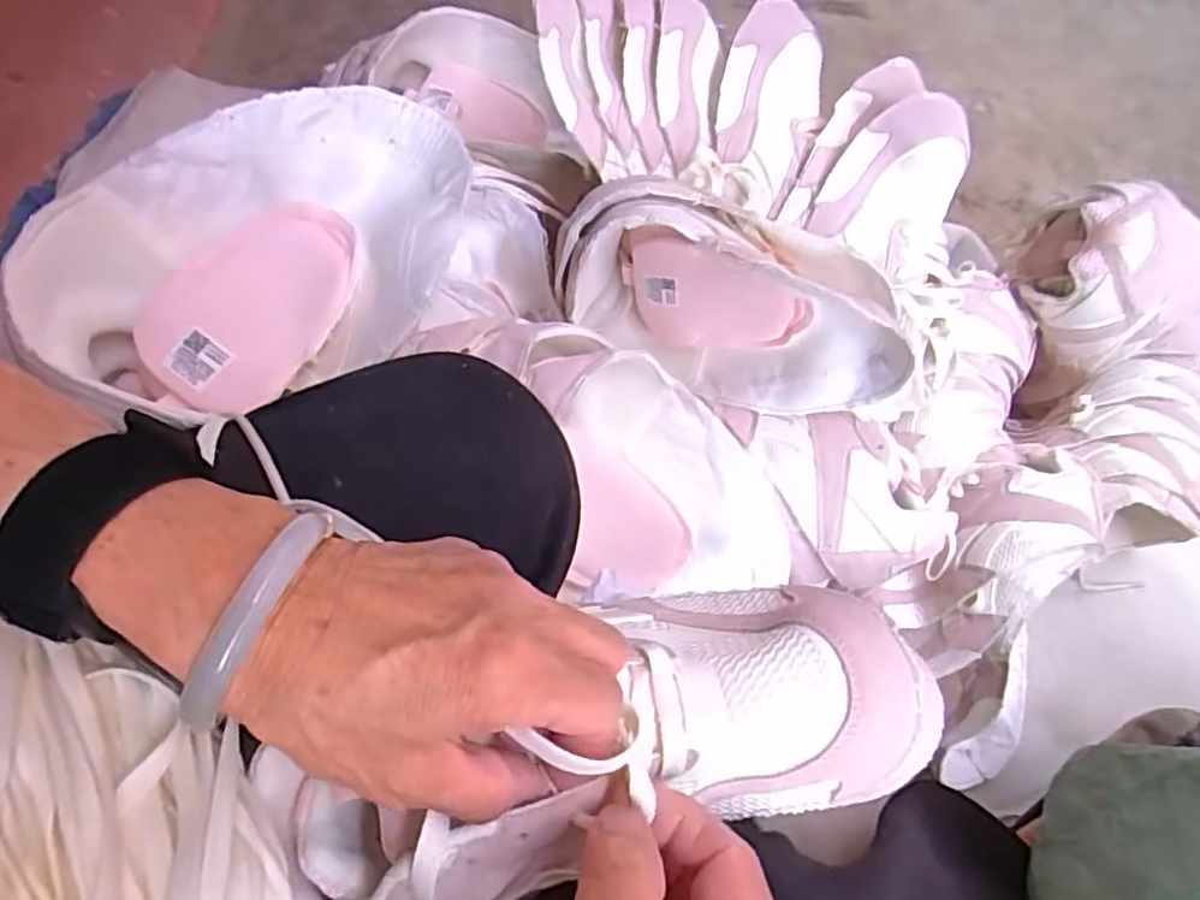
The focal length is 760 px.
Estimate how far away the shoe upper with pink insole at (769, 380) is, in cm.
51.2
